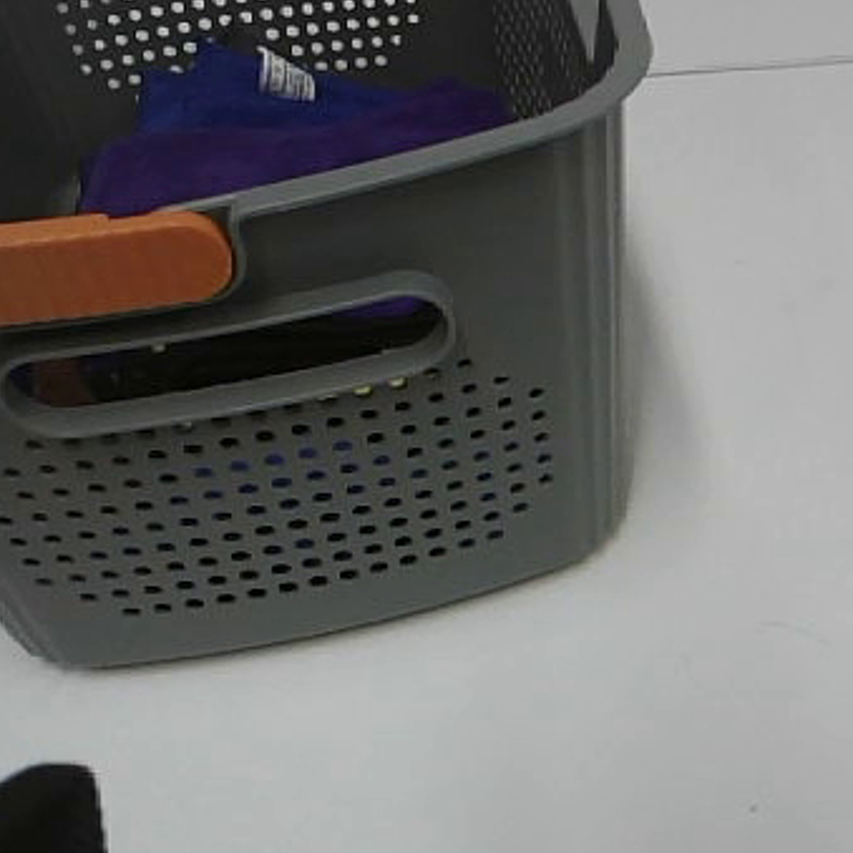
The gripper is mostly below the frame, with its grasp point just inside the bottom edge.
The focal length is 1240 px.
**Question:** By how much should the gripper move forward to bring its tips level with the grey perforated basket at pixel (313, 479), in inches? Number only.
**Answer:** 10.3

**Question:** Operator check: the grey perforated basket at pixel (313, 479) left or right of TCP?
**Answer:** left

**Question:** Determine whether the orange handle at pixel (11, 273) is within 4 in of the end-effector fingertips. Answer yes or no.
**Answer:** No

**Question:** where's the folded purple towel at pixel (262, 159) from the tool tip, lateral vertical and depth
Answer in inches.
**Answer:** 5.3 left; 1.2 up; 16.8 forward

